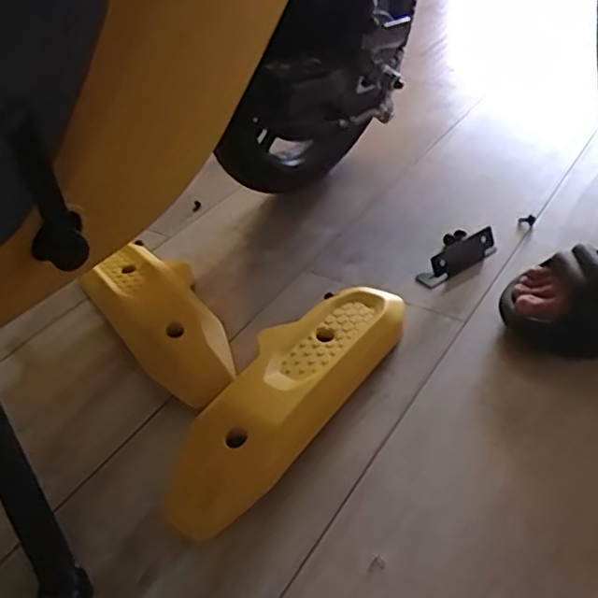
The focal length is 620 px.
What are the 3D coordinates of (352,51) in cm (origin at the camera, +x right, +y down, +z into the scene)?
(5.8, -26.6, 66.7)

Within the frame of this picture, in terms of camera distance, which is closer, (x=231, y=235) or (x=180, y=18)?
(x=180, y=18)

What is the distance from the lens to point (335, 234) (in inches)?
30.45

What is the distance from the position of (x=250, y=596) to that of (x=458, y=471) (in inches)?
7.41

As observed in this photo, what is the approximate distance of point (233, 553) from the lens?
0.456 m

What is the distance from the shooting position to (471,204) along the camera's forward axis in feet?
2.728

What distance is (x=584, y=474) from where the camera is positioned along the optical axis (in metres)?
0.483

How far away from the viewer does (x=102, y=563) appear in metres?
0.459

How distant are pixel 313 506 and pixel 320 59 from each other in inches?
17.29

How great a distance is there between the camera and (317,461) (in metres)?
0.511

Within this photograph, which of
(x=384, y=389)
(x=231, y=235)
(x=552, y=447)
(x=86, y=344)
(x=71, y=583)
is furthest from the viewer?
(x=231, y=235)

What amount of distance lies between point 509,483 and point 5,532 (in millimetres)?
396

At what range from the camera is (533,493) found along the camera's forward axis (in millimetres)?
476

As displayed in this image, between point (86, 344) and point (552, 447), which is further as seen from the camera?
point (86, 344)

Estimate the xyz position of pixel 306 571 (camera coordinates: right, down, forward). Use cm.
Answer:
(0.5, 19.5, 44.4)

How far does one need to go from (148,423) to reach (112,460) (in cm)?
4.5

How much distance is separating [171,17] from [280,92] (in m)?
0.243

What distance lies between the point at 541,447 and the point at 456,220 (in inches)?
14.96

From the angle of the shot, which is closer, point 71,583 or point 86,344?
point 71,583

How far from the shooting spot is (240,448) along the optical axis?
48.4 centimetres

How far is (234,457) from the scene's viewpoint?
48.0cm

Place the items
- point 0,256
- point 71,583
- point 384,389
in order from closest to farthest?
point 0,256 → point 71,583 → point 384,389

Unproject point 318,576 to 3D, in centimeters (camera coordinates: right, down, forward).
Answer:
(1.4, 19.7, 44.0)
